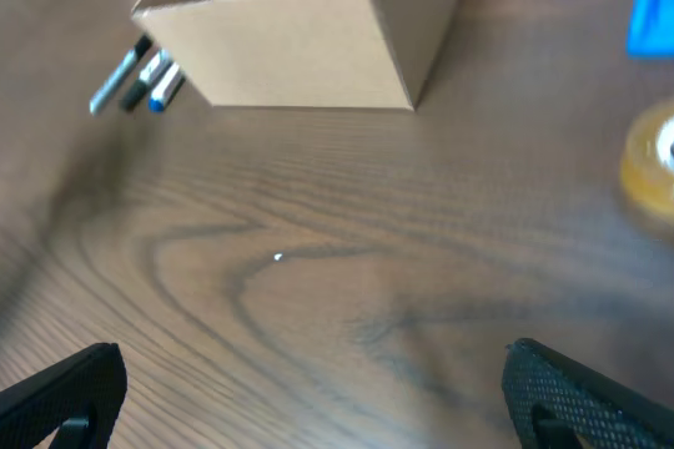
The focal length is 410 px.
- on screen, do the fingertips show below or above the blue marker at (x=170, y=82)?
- The fingertips appear below the blue marker at (x=170, y=82) in the photo.
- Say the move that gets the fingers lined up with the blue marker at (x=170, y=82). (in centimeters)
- That's 14 cm to the left and 3 cm up.
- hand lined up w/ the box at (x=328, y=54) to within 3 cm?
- No.
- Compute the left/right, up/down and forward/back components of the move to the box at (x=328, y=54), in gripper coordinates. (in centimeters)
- The TCP reaches the box at (x=328, y=54) after a tool-frame translation of 1 cm to the right, 6 cm up and 19 cm forward.
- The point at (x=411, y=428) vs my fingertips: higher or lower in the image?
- In the image, the point at (x=411, y=428) appears lower than the fingertips.
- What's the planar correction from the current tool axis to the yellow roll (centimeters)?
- 15 cm to the right and 2 cm up, roughly.
